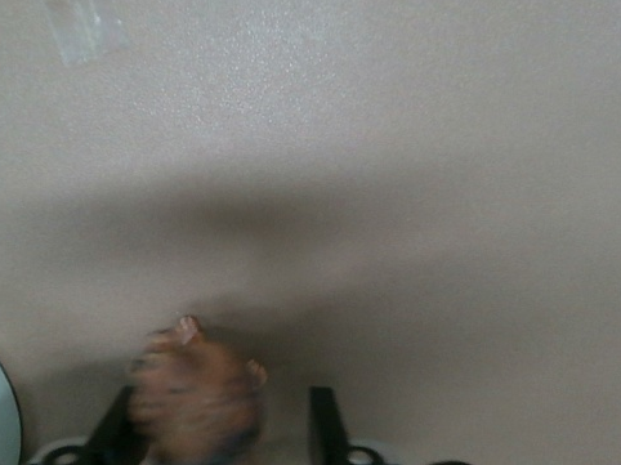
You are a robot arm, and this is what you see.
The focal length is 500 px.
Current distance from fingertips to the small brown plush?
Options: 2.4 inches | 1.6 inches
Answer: 1.6 inches
